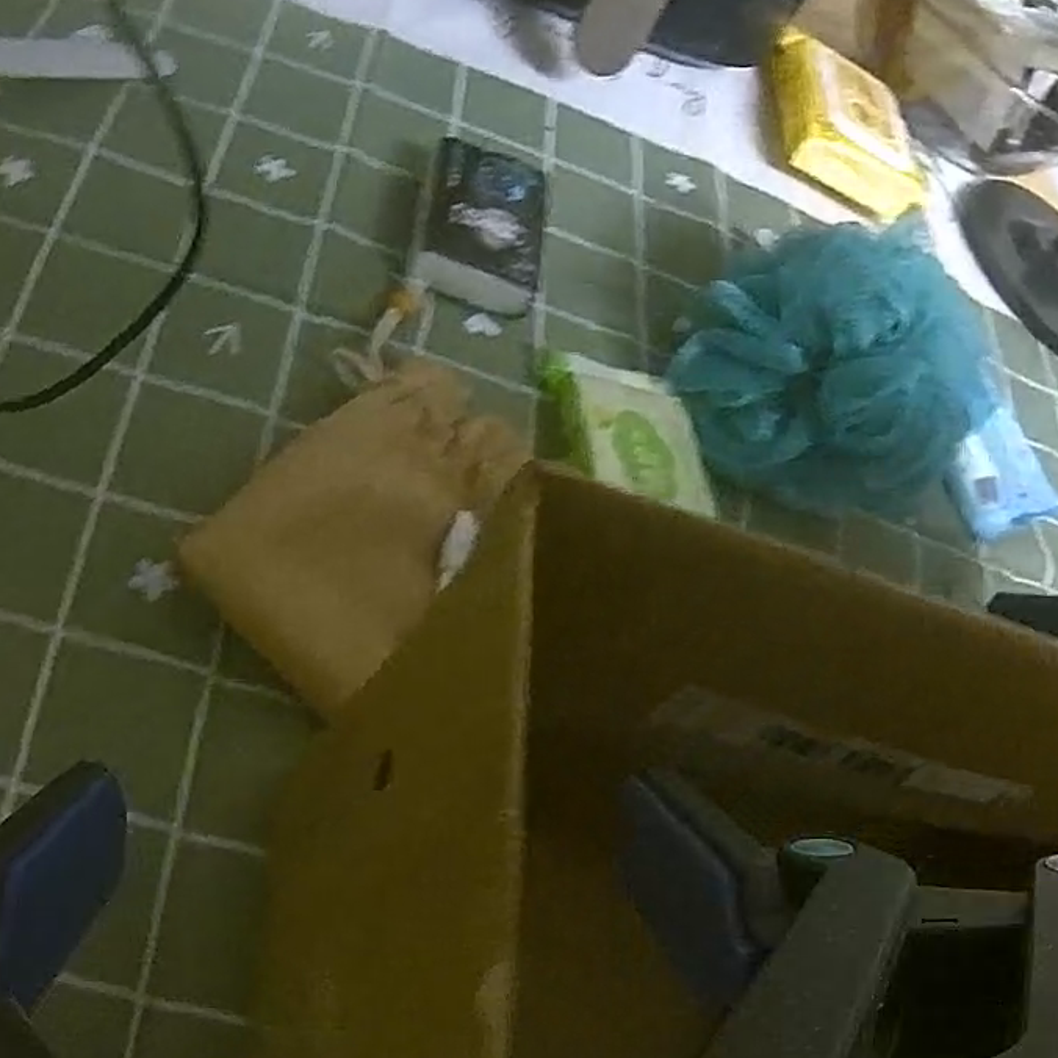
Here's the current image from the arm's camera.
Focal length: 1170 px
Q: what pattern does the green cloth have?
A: pale grid lines with small white motifs
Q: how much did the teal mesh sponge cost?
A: can't tell from the photo
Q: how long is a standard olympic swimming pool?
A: 50 meters
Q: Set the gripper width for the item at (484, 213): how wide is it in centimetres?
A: 5 cm
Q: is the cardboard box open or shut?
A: The cardboard box is open at the top.
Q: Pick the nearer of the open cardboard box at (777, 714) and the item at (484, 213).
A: the open cardboard box
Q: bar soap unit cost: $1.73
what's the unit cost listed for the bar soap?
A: $1.73
